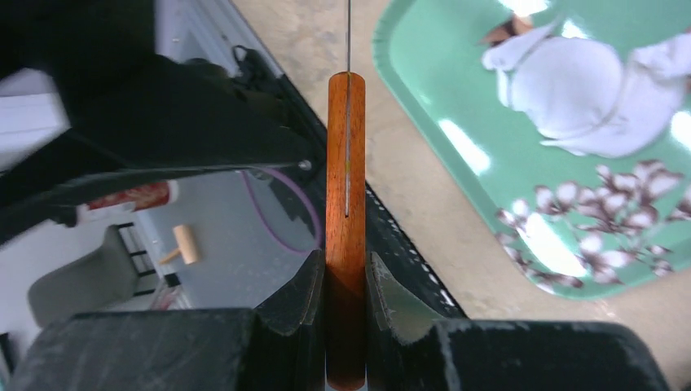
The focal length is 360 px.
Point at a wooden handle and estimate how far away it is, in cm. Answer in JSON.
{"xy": [344, 307], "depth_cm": 11.4}
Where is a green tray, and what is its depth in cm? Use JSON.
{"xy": [583, 205], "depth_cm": 27.3}
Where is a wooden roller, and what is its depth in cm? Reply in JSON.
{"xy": [186, 250], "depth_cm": 64.6}
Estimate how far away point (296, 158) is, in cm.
16.3
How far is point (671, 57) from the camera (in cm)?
21.6
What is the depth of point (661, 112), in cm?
22.9
